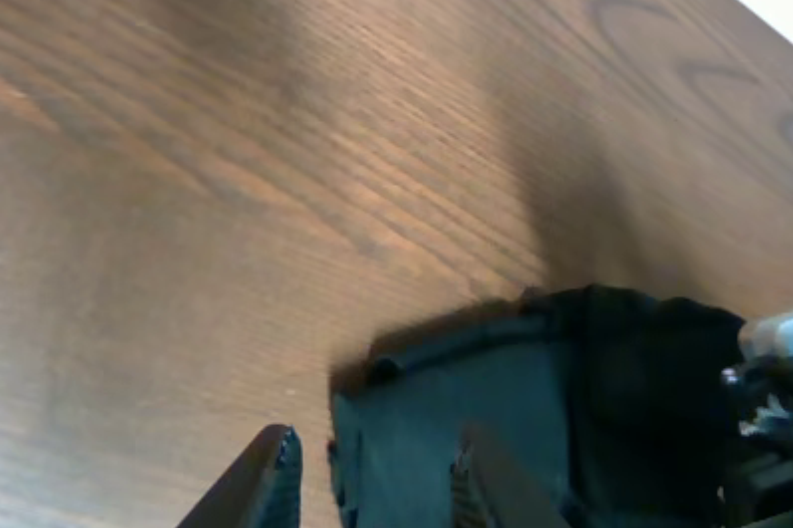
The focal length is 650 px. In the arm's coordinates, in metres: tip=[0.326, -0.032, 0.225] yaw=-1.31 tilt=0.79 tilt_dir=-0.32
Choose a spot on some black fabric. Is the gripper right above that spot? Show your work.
Black fabric: pixel (582, 375)
Spot straight below the gripper: (116, 376)
Offset right in the image: about 0.256 m
Offset up in the image: about -0.002 m
Image right, in the arm's axes = (cos(yaw), sin(yaw)) = (cos(-1.31), sin(-1.31)) = (0.258, -0.966)
Image up, in the arm's axes = (-sin(yaw), cos(yaw)) = (0.966, 0.258)
Move = offset right * image right + offset up * image up = 0.256 * (0.258, -0.966) + (-0.002) * (0.966, 0.258) = (0.064, -0.248) m
Goal = tip + move = (0.326, -0.032) + (0.064, -0.248) = (0.390, -0.280) m
Length of the move = sqrt(0.064^2 + (-0.248)^2) = 0.256 m
Lined up (within 0.02 m)? 0.256 >= 0.02, so no
